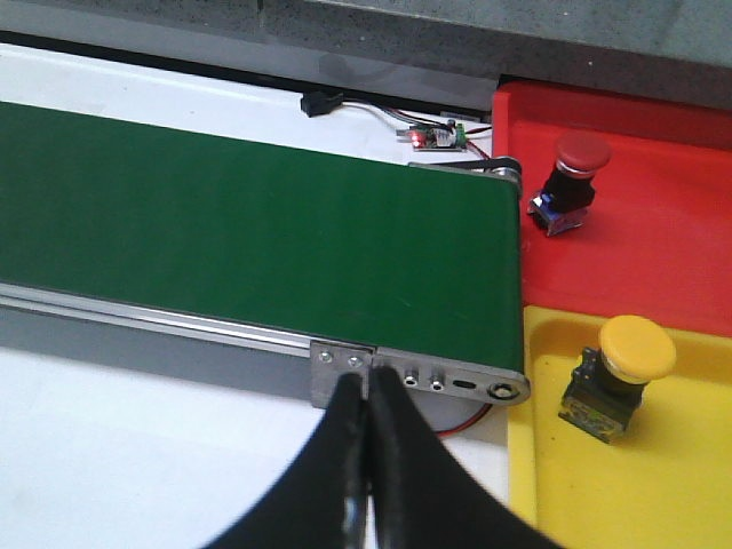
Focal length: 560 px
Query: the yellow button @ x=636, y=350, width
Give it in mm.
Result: 37
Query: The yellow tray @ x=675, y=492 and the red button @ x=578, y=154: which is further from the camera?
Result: red button
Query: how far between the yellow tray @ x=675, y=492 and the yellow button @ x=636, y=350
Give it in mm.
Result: 96
